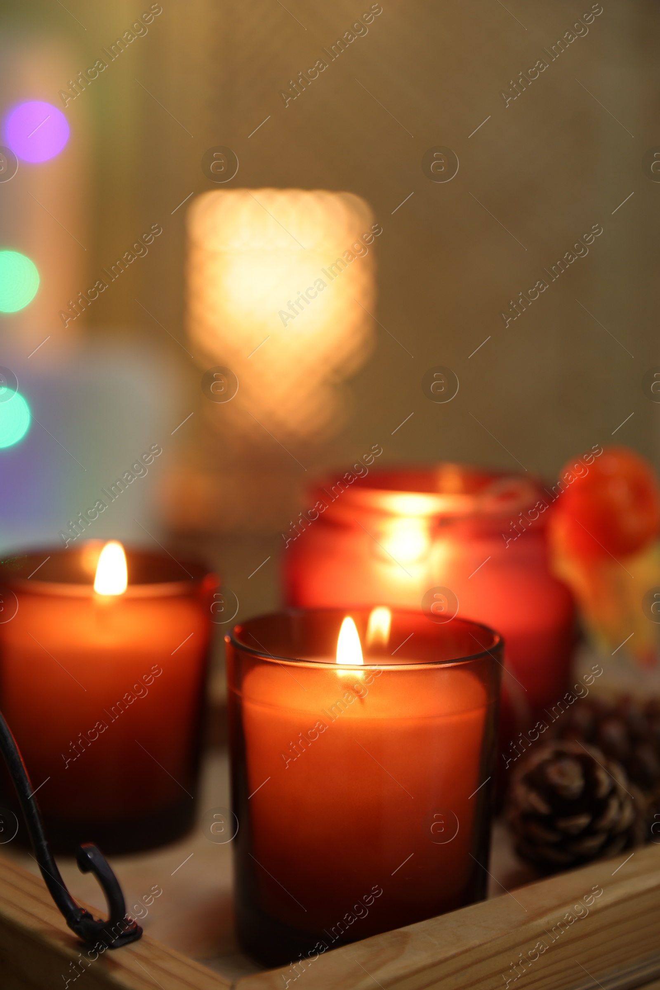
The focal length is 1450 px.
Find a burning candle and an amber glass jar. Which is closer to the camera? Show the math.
Burning candle: pixel (356, 772), depth ~ 36.6 cm
Amber glass jar: pixel (443, 562), depth ~ 47.7 cm
Compare the depths: 36.6 < 47.7
Closer to the camera: burning candle
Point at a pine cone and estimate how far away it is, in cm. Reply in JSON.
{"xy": [572, 806], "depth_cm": 41.6}
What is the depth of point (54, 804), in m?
0.43
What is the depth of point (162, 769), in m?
0.44
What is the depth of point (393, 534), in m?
0.48
